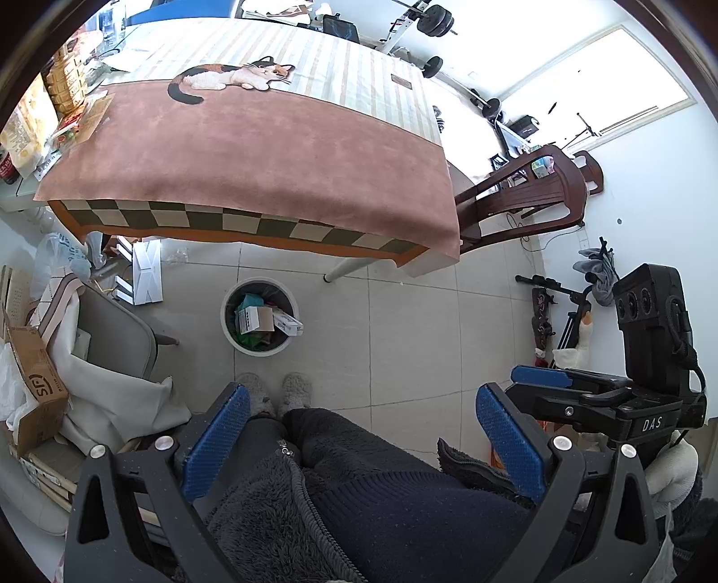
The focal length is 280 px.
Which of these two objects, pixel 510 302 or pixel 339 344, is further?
pixel 510 302

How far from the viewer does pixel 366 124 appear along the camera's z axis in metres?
0.500

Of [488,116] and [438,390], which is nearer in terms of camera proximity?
[438,390]

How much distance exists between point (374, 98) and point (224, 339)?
957mm

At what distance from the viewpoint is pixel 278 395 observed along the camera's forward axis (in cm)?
101.9

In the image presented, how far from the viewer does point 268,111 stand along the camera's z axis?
0.404 meters

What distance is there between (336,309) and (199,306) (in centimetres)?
57.9

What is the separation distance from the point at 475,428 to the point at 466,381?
33.4 centimetres

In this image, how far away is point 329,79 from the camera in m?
0.485

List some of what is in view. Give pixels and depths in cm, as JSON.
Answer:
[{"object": "table", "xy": [251, 153], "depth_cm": 38.3}, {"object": "slippers", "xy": [296, 390], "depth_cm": 99.5}]

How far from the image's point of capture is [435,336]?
4.595 feet

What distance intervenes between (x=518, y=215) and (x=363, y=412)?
6.616 feet

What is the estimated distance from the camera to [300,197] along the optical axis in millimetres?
419

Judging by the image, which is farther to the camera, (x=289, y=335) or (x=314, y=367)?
(x=314, y=367)

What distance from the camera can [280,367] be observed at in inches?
41.12

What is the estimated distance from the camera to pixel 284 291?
2.785 ft

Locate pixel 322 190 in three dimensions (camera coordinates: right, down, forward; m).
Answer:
(-0.063, -0.189, 0.432)

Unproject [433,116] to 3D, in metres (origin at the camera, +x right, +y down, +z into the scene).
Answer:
(0.206, -0.524, 0.619)
